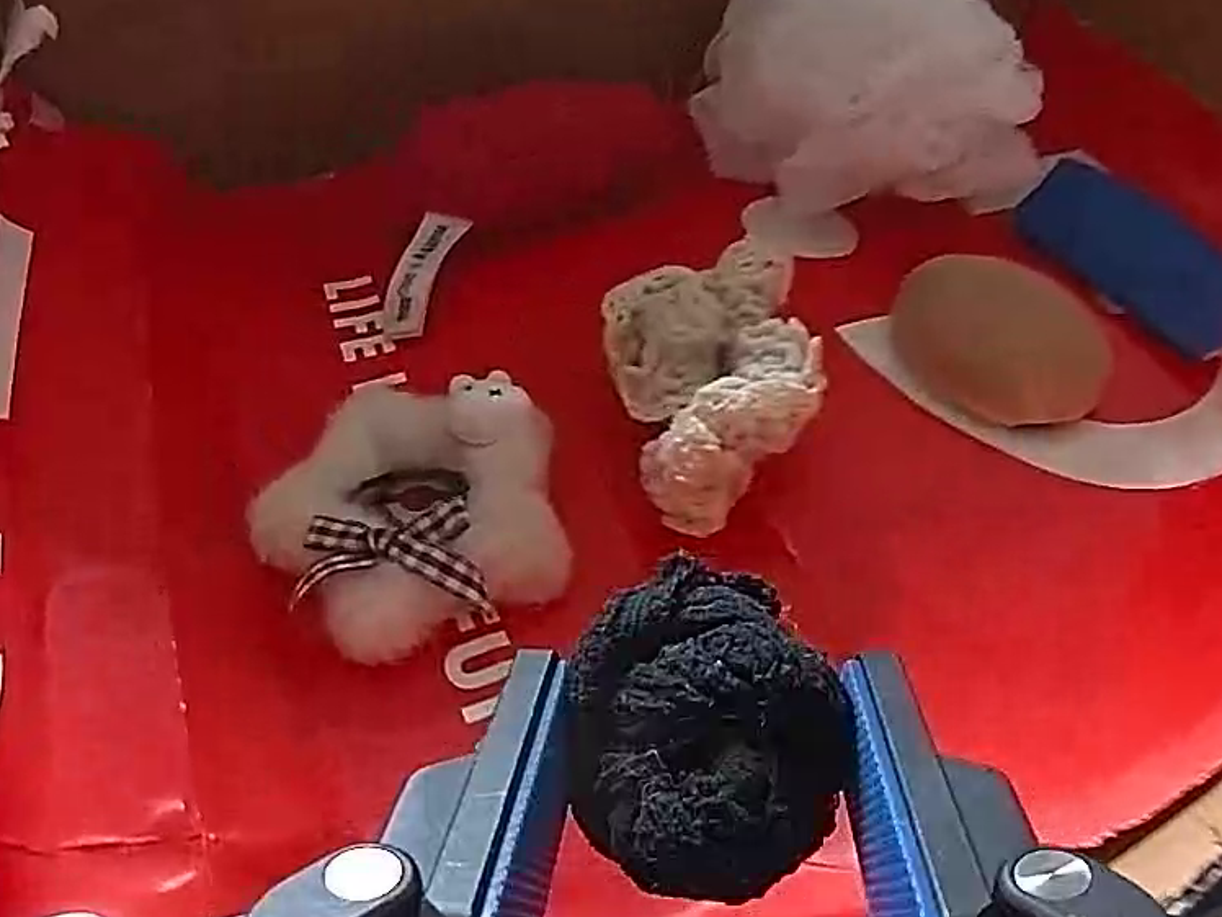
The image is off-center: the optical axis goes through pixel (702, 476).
<question>How many cm is the blue sponge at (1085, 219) from the camera along each axis? The axes are x forward, y left, z up; give signed x, y, z.</question>
<answer>(26.9, -11.0, 5.9)</answer>
<question>What are the camera-frame x, y, z coordinates of the white fluffy bear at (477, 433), in cm? The axes are x forward, y left, z up.</question>
<answer>(18.7, 4.2, -0.1)</answer>
<question>Using the camera axes x forward, y left, z up, what are the x, y, z coordinates of the black knitted ball in cm?</question>
<answer>(10.8, -0.1, -3.4)</answer>
